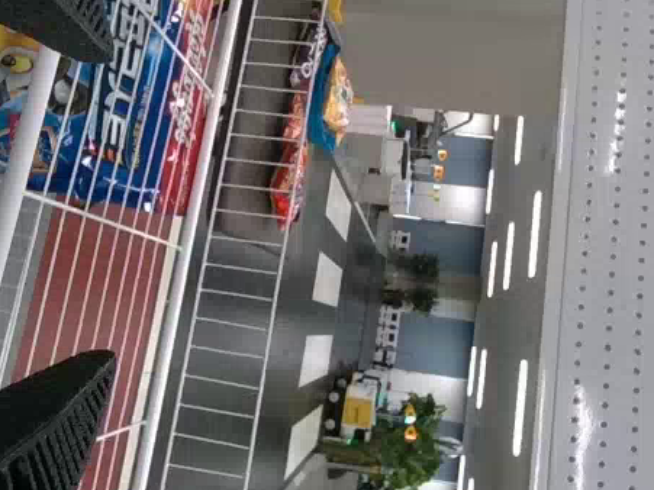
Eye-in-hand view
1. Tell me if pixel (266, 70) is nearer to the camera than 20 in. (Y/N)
N.
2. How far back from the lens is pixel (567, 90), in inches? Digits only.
21
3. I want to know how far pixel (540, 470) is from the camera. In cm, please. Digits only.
48
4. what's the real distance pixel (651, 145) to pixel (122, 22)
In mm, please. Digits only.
483
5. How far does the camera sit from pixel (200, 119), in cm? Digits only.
58
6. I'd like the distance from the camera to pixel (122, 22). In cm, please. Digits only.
49
